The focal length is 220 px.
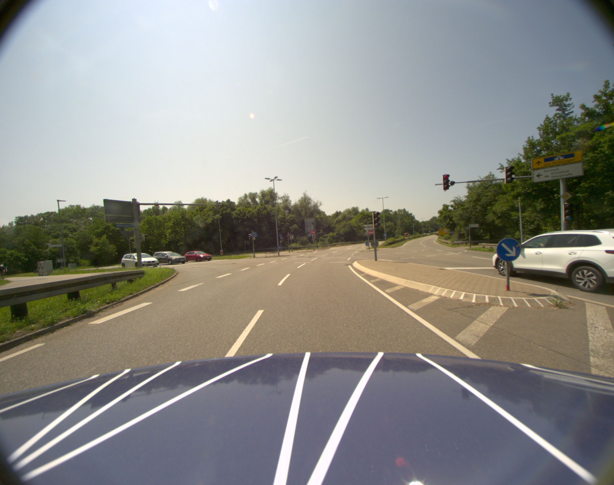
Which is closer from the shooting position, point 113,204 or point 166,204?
point 113,204

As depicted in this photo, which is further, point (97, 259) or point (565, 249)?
point (97, 259)

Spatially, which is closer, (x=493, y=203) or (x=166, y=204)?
(x=166, y=204)

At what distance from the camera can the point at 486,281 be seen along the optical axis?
7.28 m

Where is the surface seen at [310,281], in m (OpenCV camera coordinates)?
(0.10, 1.54, 9.20)

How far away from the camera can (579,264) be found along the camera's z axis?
5.77 metres

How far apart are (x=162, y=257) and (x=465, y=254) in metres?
32.1

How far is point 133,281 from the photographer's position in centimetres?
808

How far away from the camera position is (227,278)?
11001mm

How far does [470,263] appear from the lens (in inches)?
512

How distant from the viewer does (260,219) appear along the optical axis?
167ft

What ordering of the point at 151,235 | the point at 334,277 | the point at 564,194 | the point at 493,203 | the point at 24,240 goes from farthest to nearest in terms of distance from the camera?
the point at 24,240, the point at 151,235, the point at 493,203, the point at 564,194, the point at 334,277

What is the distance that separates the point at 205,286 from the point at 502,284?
34.5ft

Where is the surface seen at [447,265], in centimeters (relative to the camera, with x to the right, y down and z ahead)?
(809, 119, 1249)

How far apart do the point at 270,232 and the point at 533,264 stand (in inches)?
1920

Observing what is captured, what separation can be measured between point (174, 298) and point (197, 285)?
211cm

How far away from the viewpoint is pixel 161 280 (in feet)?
31.5

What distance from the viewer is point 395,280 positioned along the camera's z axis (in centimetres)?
801

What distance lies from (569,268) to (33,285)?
21.3m

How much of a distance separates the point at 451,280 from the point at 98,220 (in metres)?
88.8

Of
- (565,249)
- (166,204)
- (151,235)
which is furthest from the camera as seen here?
(151,235)

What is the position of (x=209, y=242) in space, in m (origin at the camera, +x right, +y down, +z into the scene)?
(-25.33, -0.51, 55.27)

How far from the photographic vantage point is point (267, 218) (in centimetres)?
5386
